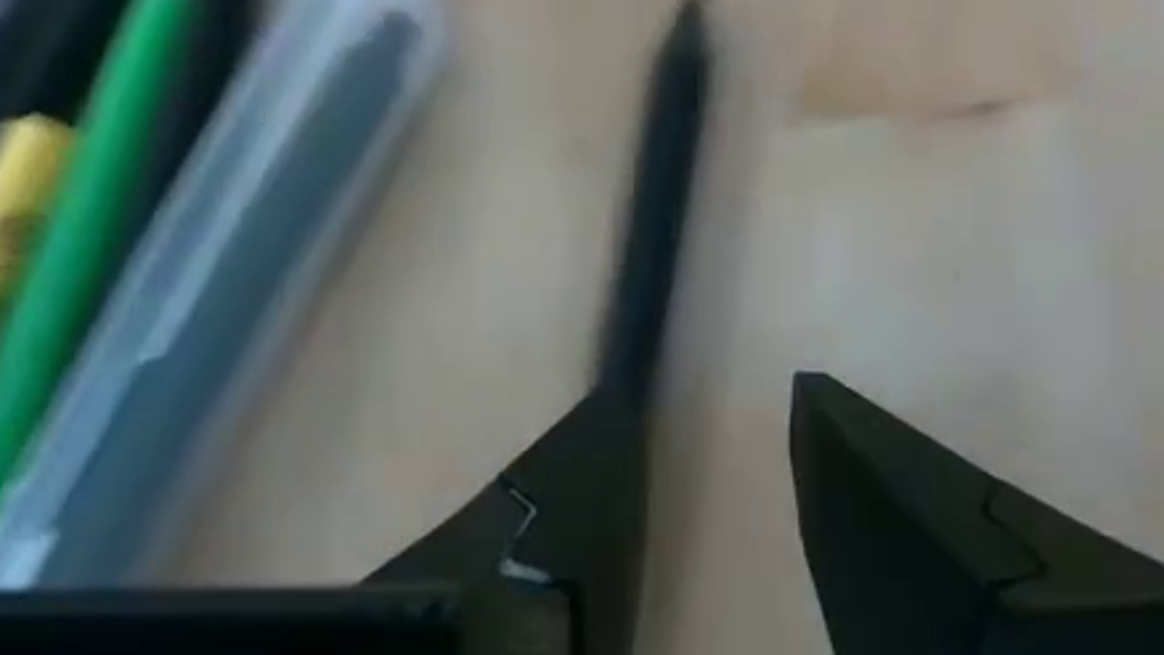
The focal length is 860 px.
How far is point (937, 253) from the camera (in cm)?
13.2
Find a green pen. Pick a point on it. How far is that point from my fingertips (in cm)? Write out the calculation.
Where the fingertips would meet: pixel (720, 409), depth: about 11.0 cm
Green pen: pixel (78, 250), depth: about 13.7 cm
Forward = object depth - fingertip depth = 13.7 - 11.0 = 2.7 cm
Right of the fingertips: about -10.0 cm
Down from the fingertips: about -2.0 cm
Total distance = sqrt(forward^2 + right^2 + down^2) = sqrt(2.7^2 + (-10.0)^2 + (-2.0)^2) = 10.5 cm
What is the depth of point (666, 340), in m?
0.134
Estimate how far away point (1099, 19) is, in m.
0.135
